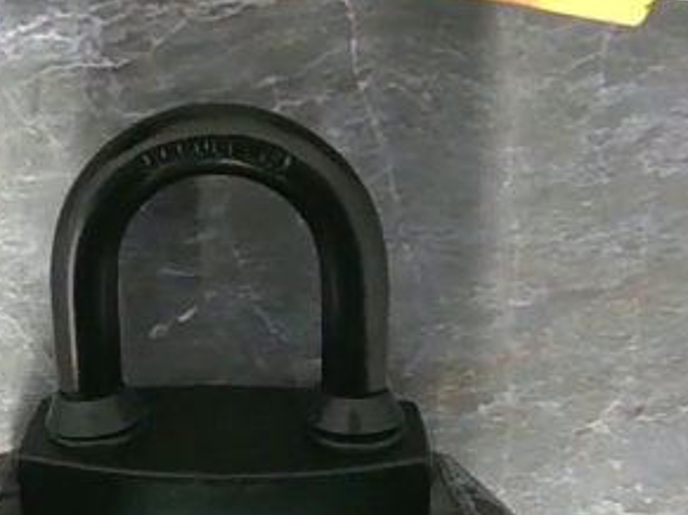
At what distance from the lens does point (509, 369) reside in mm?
150

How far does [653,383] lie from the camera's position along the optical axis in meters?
0.153

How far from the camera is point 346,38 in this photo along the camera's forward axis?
128mm

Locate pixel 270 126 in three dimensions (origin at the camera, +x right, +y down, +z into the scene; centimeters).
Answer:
(-0.9, -1.5, 12.3)

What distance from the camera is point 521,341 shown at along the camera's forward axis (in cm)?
14.8

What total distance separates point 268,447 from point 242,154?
1.46 inches

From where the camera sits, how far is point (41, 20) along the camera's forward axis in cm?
12.3

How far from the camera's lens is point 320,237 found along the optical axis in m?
0.128

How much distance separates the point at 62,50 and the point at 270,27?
2.5 cm

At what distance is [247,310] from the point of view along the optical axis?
141 millimetres

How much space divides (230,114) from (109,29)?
0.019 metres

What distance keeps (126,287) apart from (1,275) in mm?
17

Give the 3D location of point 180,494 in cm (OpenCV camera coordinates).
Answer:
(-2.0, 2.9, 12.1)

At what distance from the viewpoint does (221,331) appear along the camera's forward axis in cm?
14.2

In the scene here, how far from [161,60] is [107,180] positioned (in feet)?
0.055

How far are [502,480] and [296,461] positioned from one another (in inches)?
1.73

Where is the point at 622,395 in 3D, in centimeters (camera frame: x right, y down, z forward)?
(4.1, 2.1, 15.3)

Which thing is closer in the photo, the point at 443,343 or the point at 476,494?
the point at 476,494

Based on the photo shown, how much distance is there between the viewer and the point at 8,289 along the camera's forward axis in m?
0.135
